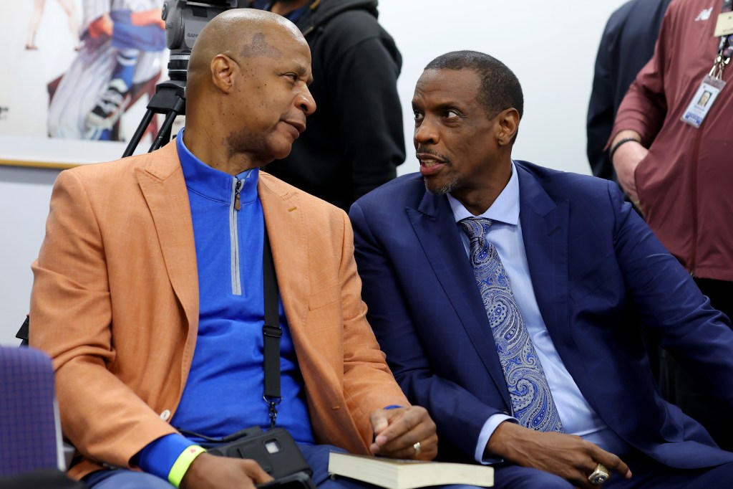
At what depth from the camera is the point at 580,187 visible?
4945mm

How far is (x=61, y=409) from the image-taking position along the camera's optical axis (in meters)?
3.61

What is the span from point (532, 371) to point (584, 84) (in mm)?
4357

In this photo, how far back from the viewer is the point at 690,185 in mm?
5660

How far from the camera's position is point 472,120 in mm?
5020

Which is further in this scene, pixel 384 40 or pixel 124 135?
pixel 124 135

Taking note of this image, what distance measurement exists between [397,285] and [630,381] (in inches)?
25.9

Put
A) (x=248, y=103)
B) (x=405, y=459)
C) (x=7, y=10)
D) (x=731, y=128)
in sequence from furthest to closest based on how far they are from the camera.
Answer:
(x=7, y=10) > (x=731, y=128) > (x=248, y=103) > (x=405, y=459)

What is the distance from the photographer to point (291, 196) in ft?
15.1

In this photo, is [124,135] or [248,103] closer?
[248,103]

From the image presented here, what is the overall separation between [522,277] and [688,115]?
3.84ft

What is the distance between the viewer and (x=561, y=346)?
4609 mm

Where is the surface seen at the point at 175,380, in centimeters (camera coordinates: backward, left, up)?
(-386, 41, -29)

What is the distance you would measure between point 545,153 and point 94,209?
16.5 ft

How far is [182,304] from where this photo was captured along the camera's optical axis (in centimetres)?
387

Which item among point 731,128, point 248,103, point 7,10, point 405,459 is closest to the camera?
point 405,459

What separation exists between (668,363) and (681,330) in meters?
1.57

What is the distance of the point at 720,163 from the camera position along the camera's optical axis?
550cm

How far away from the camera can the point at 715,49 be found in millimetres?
5637

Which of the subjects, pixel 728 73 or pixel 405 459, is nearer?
pixel 405 459

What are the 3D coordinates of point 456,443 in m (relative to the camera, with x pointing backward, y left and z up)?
(-4.27, -0.21, -0.47)

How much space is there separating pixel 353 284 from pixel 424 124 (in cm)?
66

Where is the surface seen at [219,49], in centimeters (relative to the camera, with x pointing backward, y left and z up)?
(-445, 37, 48)
